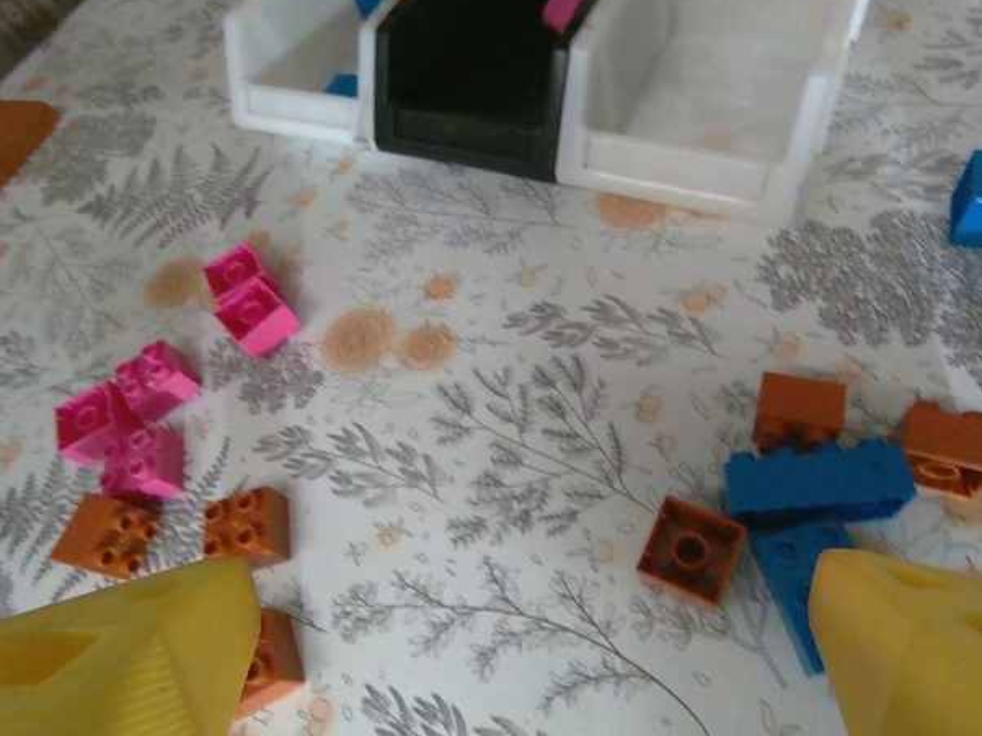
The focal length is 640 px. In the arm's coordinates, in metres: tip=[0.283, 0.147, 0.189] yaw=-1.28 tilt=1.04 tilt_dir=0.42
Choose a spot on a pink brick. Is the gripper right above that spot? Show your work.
Pink brick: pixel (95, 416)
Where the gripper would land: (633, 691)
Gap right in the picture ≈ -0.269 m
Gap up in the picture ≈ 0.137 m
Picture right, in the arm's axes = (cos(yaw), sin(yaw)) = (cos(-1.28), sin(-1.28)) = (0.287, -0.958)
Picture up, in the arm's axes = (-sin(yaw), cos(yaw)) = (0.958, 0.287)
Move = gap right × picture right + gap up × picture up = -0.269 × (0.287, -0.958) + 0.137 × (0.958, 0.287) = (0.054, 0.297) m
Goal = tip + move = (0.283, 0.147) + (0.054, 0.297) = (0.337, 0.444) m
Distance to move = √(0.054² + 0.297²) = 0.302 m
Lined up (within 0.02 m)? 0.302 ≥ 0.02, so no
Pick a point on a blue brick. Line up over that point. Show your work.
Blue brick: pixel (860, 483)
Where the gripper would land: (633, 691)
Gap right in the picture ≈ 0.091 m
Gap up in the picture ≈ 0.059 m
Picture right, in the arm's axes = (cos(yaw), sin(yaw)) = (cos(-1.28), sin(-1.28)) = (0.287, -0.958)
Picture up, in the arm's axes = (-sin(yaw), cos(yaw)) = (0.958, 0.287)
Move = gap right × picture right + gap up × picture up = 0.091 × (0.287, -0.958) + 0.059 × (0.958, 0.287) = (0.083, -0.070) m
Goal = tip + move = (0.283, 0.147) + (0.083, -0.070) = (0.366, 0.077) m
Distance to move = √(0.083² + (-0.070)²) = 0.109 m
Lined up to begin with (within 0.02 m)? 0.109 ≥ 0.02, so no
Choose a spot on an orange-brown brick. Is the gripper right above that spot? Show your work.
Orange-brown brick: pixel (106, 536)
Where the gripper would land: (633, 691)
Gap right in the picture ≈ -0.228 m
Gap up in the picture ≈ 0.067 m
Picture right, in the arm's axes = (cos(yaw), sin(yaw)) = (cos(-1.28), sin(-1.28)) = (0.287, -0.958)
Picture up, in the arm's axes = (-sin(yaw), cos(yaw)) = (0.958, 0.287)
Move = gap right × picture right + gap up × picture up = -0.228 × (0.287, -0.958) + 0.067 × (0.958, 0.287) = (-0.001, 0.238) m
Goal = tip + move = (0.283, 0.147) + (-0.001, 0.238) = (0.282, 0.385) m
Distance to move = √((-0.001)² + 0.238²) = 0.238 m
Lined up (within 0.02 m)? 0.238 ≥ 0.02, so no
